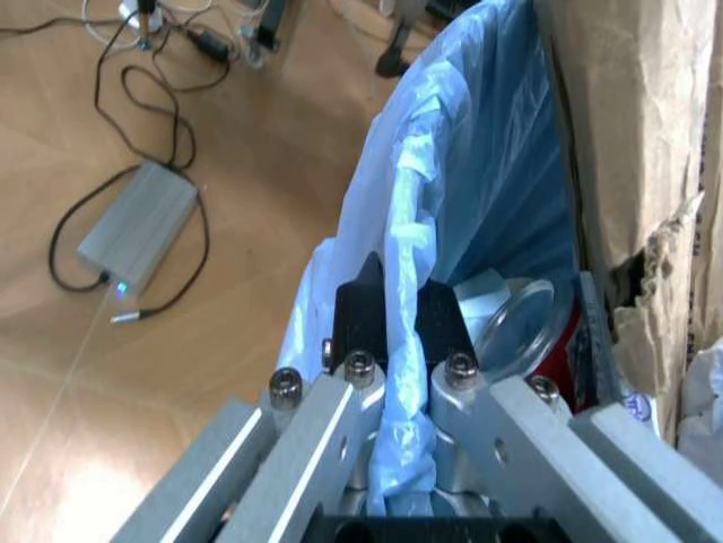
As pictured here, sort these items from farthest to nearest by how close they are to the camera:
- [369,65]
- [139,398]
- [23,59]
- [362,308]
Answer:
[369,65] > [23,59] > [139,398] > [362,308]

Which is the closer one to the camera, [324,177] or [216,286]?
[216,286]

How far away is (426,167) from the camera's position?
11.6 cm

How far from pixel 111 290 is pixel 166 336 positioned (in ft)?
0.464

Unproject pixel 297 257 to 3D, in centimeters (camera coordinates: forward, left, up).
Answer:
(100.8, 17.0, 3.5)

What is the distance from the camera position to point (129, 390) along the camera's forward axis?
727 millimetres

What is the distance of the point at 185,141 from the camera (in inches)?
40.74

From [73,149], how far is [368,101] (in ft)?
3.172

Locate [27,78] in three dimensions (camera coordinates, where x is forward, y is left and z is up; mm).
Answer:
(938, 855, 377)

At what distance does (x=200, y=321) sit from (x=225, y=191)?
0.310 meters

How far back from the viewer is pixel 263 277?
3.100ft

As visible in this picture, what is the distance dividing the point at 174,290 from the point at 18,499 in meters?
0.372

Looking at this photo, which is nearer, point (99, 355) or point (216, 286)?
point (99, 355)

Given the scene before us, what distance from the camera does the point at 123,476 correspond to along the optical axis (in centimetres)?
66.7

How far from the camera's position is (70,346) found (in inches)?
28.35

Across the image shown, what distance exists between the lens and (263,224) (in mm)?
1015

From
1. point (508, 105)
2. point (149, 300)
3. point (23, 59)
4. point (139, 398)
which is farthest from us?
point (23, 59)

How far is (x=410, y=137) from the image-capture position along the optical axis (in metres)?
0.119

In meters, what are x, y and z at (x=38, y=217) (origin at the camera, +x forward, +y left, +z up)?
(0.801, 0.707, 0.094)

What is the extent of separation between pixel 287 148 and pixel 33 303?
0.703m

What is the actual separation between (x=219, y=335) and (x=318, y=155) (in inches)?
22.66

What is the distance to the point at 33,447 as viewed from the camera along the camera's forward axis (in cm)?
63.7

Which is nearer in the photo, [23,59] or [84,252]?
[84,252]
